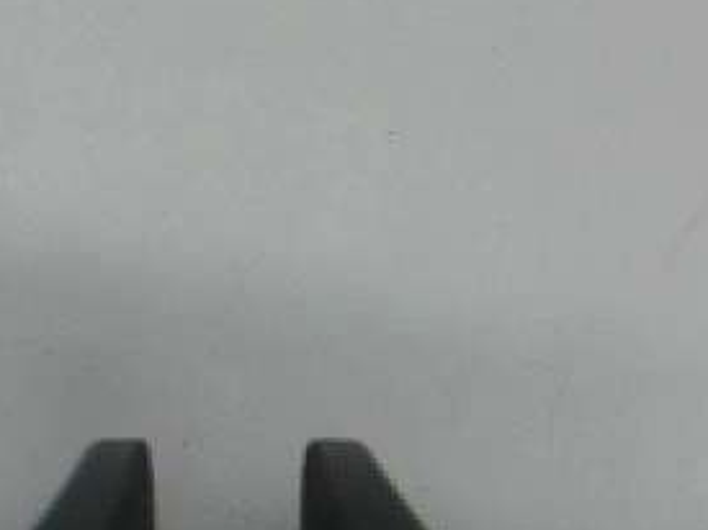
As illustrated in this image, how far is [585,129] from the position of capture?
281 mm

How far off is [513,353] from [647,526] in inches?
2.18

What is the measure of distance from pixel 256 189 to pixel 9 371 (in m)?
0.062

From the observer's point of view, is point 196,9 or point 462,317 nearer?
point 196,9

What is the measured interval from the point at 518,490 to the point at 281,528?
5.5 cm

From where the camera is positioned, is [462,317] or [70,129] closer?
[70,129]

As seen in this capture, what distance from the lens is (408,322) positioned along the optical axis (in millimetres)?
280

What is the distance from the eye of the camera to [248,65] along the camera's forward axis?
0.841ft

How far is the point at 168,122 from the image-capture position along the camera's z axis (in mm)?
254

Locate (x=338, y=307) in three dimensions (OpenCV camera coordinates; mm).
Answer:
(-3, 9, 274)

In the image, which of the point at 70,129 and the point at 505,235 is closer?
the point at 70,129

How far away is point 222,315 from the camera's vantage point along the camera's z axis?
0.267 m

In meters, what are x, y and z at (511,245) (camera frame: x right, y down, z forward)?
(0.034, -0.004, 0.283)

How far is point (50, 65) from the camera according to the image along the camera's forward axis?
24.5cm

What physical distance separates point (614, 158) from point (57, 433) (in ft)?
0.434

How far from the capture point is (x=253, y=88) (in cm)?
25.8

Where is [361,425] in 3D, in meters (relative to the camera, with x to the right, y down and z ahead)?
(0.001, 0.035, 0.282)

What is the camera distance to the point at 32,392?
25.8 centimetres

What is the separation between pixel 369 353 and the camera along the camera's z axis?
0.914ft

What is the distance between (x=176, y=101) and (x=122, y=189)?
2.1cm
